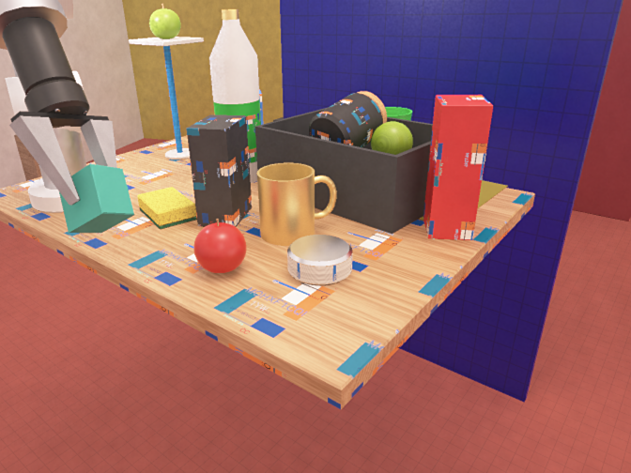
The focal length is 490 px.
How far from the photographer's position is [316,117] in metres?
0.807

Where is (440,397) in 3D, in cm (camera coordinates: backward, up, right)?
(-150.7, -47.9, 37.1)

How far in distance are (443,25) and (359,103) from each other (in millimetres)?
570

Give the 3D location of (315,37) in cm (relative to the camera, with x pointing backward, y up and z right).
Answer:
(-146.4, 58.9, -0.2)

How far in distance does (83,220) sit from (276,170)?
0.348m

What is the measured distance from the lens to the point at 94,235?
2.505 feet

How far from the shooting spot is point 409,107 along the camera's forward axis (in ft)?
4.497

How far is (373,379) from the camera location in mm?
1570

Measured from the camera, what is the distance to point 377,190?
0.751m

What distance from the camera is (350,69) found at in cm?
143.5

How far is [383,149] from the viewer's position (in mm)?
809

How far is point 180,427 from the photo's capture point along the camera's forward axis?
4.532ft

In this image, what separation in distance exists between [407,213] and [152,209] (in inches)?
15.98

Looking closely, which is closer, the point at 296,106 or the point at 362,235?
the point at 362,235

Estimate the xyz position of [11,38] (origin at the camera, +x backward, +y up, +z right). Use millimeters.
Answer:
(-461, 193, -296)

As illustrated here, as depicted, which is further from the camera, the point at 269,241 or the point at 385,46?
the point at 385,46

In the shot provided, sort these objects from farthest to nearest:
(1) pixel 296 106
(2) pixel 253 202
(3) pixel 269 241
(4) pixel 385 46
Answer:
(1) pixel 296 106
(4) pixel 385 46
(2) pixel 253 202
(3) pixel 269 241

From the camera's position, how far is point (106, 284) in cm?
206.9

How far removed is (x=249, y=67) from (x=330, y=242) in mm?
406

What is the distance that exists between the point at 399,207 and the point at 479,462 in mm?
881

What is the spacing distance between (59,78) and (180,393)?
4.019 ft

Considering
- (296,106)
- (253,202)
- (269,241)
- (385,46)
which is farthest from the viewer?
(296,106)
